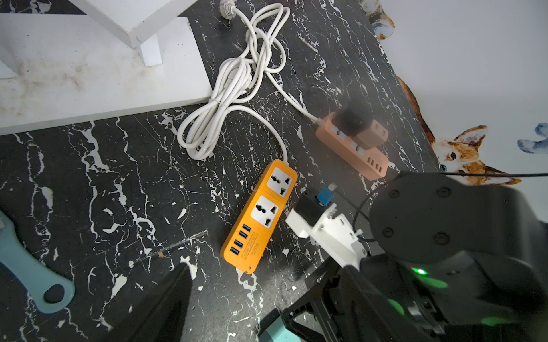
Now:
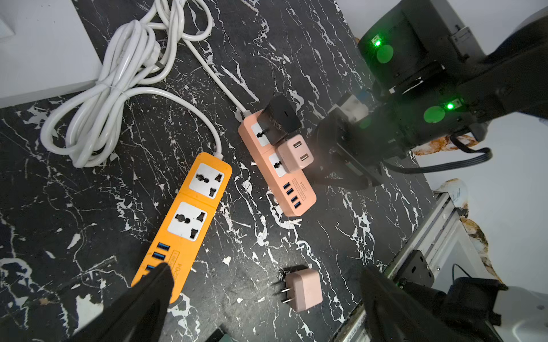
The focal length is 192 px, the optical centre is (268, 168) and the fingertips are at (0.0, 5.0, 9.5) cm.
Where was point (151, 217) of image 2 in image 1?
[233, 205]
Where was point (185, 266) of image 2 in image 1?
[261, 246]
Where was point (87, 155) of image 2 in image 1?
[204, 150]
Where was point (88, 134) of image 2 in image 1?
[202, 135]
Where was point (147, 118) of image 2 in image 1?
[235, 129]
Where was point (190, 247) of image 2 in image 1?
[265, 232]
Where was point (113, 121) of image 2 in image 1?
[219, 128]
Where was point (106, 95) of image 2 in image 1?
[215, 108]
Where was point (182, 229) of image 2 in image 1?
[260, 217]
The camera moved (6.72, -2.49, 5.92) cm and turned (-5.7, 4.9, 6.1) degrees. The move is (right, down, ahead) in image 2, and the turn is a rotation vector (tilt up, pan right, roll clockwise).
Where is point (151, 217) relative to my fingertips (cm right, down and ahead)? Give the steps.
In image 1: (233, 205)
Lens distortion: small
With the camera's turn undone = (233, 205) rotated by (5.7, -4.9, -6.1) degrees = (220, 190)
Parallax in x = 220 - 151 = 69 px
Pixels from centre = 220 - 268 = -48 px
Depth = (focal length * move right - pixels from centre * move ahead) / parallax = (192 * 6.72 - (-48) * 5.92) / 69 = (1290.24 - (-284.16)) / 69 = 1574.4 / 69 = 22.8 cm
Right of the camera ≈ -13.8 cm
Down from the camera ≈ 5.6 cm
Offset = (right, down, depth) - fingertips = (-13.8, 5.6, 22.8) - (0.0, 5.0, 9.5) = (-13.8, 0.6, 13.3) cm
Between the fingers? no
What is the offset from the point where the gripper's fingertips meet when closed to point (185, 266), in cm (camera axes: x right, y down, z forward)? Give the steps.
In image 1: (261, 246)
Lens distortion: small
With the camera's turn undone = (261, 246) rotated by (5.7, -4.9, -6.1) degrees = (252, 226)
Parallax in x = 252 - 185 = 67 px
Pixels from centre = 252 - 268 = -16 px
Depth = (focal length * move right - pixels from centre * move ahead) / parallax = (192 * 6.72 - (-16) * 5.92) / 67 = (1290.24 - (-94.72)) / 67 = 1384.96 / 67 = 20.7 cm
Right of the camera ≈ -8.9 cm
Down from the camera ≈ 9.9 cm
Offset = (right, down, depth) - fingertips = (-8.9, 9.9, 20.7) - (0.0, 5.0, 9.5) = (-8.9, 4.9, 11.2) cm
Between the fingers? no
